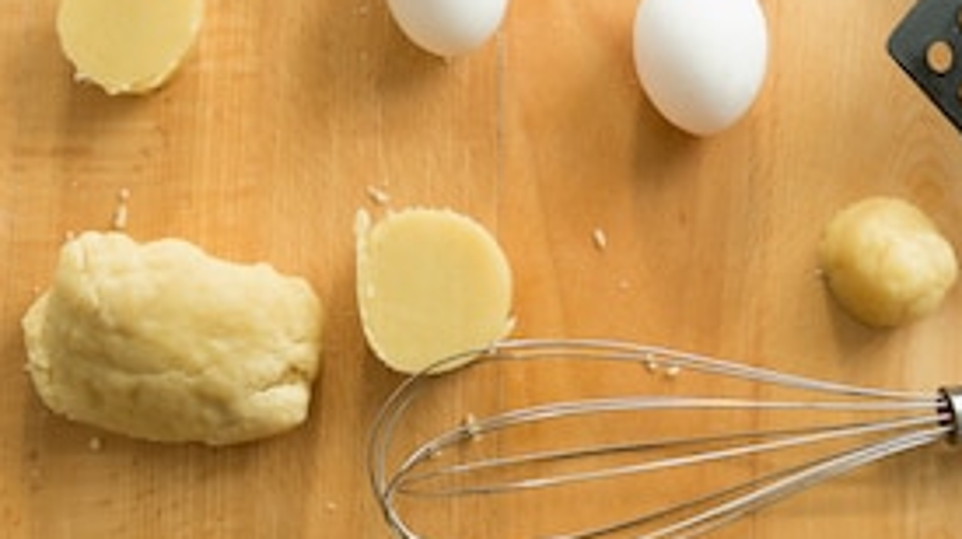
### Depth estimate for the wire whisk, please.
The wire whisk sits 74.1 centimetres from the camera.

### The wire whisk seen at (x=690, y=439) is how far from point (x=456, y=383)?
A straight line from point (x=456, y=383) to the wire whisk seen at (x=690, y=439) would be 7.6 centimetres long.

### Give me the range from the camera to the ball of dough seen at (x=173, y=341).
The ball of dough seen at (x=173, y=341) sits 71.6 centimetres from the camera.

### What distance is there between point (x=669, y=110) and the ball of dough seen at (x=173, y=341)?
From point (x=669, y=110) to the ball of dough seen at (x=173, y=341) it is 17.2 centimetres.

